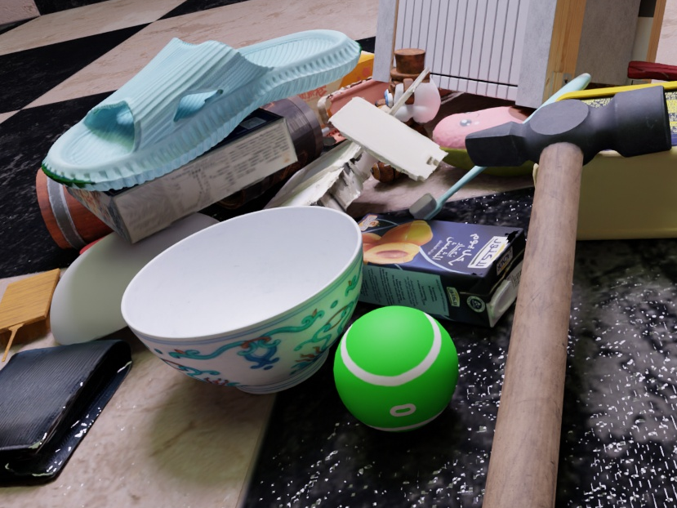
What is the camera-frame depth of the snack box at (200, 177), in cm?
59.4
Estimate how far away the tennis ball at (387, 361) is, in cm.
39.2
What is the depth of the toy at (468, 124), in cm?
65.0
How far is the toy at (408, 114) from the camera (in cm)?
68.6
